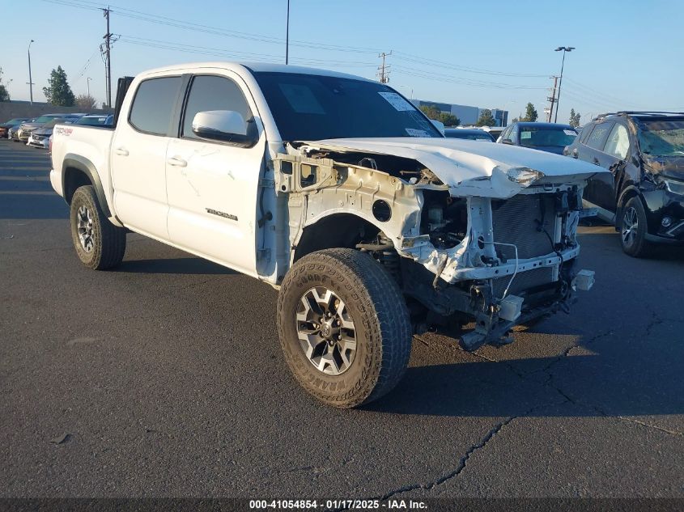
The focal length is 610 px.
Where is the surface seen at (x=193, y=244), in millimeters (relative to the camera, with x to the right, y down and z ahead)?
(-1181, -90, 4809)

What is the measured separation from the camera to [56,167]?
682 centimetres

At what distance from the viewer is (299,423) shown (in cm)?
339

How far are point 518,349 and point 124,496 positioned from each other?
117 inches

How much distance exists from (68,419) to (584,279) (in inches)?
130

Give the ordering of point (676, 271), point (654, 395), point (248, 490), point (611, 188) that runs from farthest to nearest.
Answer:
point (611, 188), point (676, 271), point (654, 395), point (248, 490)

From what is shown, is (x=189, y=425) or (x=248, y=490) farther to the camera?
(x=189, y=425)

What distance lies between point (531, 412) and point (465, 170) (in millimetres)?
1505

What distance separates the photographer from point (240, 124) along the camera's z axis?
400 cm

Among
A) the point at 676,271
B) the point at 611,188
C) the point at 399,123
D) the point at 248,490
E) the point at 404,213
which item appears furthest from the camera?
the point at 611,188

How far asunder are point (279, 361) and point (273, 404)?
665 mm

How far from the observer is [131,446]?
310 centimetres

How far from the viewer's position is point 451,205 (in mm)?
3492

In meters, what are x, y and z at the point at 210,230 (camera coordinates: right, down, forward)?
(-0.98, -0.19, 4.53)

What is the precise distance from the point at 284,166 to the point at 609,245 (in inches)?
248

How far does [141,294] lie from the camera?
18.7 ft

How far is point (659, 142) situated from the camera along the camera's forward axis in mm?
7902

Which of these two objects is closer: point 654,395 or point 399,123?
point 654,395

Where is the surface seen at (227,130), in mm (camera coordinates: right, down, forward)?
(-744, -818, 3955)

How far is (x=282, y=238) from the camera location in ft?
13.5

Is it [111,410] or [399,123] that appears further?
[399,123]

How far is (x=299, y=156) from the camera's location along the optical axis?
3805 millimetres

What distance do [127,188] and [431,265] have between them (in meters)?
3.39
